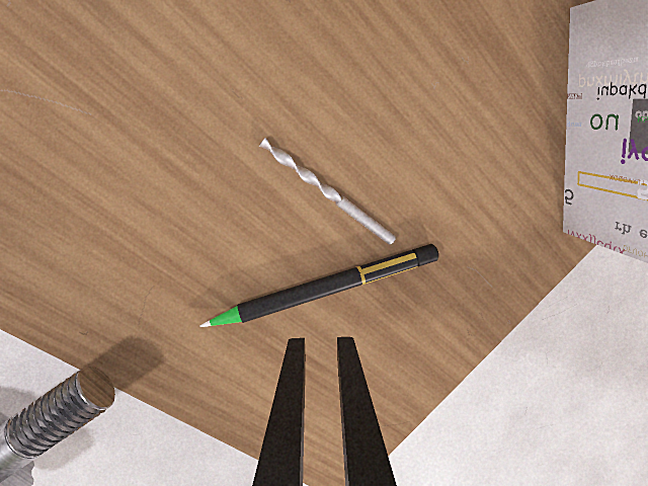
Between point (80, 73) and the pen @ (327, 286), the one closer to the camera is point (80, 73).
In this image, the depth of point (588, 34) is roughly 174 mm.
The distance between the camera and point (448, 30) comes out to 172 mm.
The photo places point (486, 5) at a depth of 172 mm.
Between point (244, 221) and point (161, 64), the one closer to the camera is point (161, 64).
A string stretched from the pen @ (327, 286) to point (80, 73) would measure 130 mm.
The distance between the lens and point (333, 33) is 162 mm.
